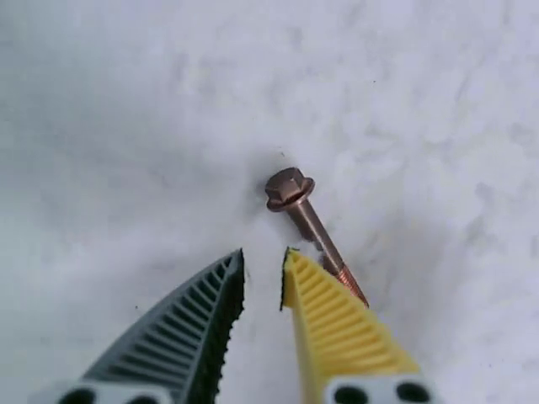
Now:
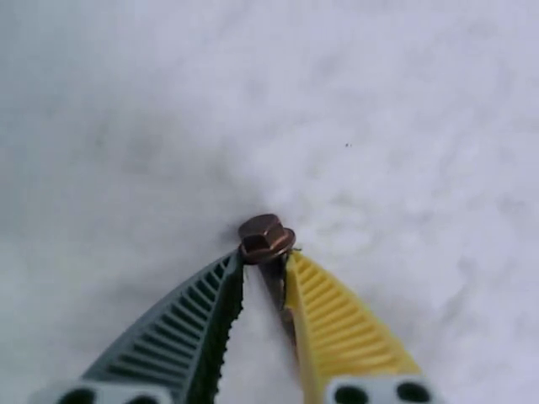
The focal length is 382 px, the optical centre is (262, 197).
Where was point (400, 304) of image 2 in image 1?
[425, 228]
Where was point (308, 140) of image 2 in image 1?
[341, 76]
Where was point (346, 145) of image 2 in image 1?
[374, 79]
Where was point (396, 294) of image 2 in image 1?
[421, 218]
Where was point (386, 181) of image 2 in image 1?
[411, 112]
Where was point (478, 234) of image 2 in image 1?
[494, 160]
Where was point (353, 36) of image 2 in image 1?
out of view
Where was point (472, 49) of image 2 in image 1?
out of view
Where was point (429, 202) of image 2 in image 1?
[449, 131]
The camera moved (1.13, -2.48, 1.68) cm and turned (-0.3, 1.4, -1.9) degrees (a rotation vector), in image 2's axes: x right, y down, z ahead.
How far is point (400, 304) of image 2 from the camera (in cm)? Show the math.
Same point in image 1: (425, 228)
Lens distortion: small
Corrected for the turn = (425, 228) rotated by (0.3, -1.4, 1.9) degrees = (413, 231)
Shift in y = 231 − 304 = -73 px
Pixels from centre = 231 − 197 = 34 px
Depth = (focal length × move down − pixels from centre × move ahead) ÷ shift = (382 × (-2.48) − 34 × 1.68) ÷ (-73) = (-947.36 − 57.12) ÷ (-73) = -1004.48 ÷ (-73) = 13.8 cm
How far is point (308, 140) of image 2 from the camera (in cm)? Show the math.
Same point in image 1: (341, 76)
Lens distortion: small
Corrected for the turn = (341, 76) rotated by (0.3, -1.4, 1.9) degrees = (335, 77)
Shift in y = 77 − 140 = -63 px
Pixels from centre = 77 − 197 = -120 px
Depth = (focal length × move down − pixels from centre × move ahead) ÷ shift = (382 × (-2.48) − (-120) × 1.68) ÷ (-63) = (-947.36 − (-201.6)) ÷ (-63) = -745.76 ÷ (-63) = 11.8 cm
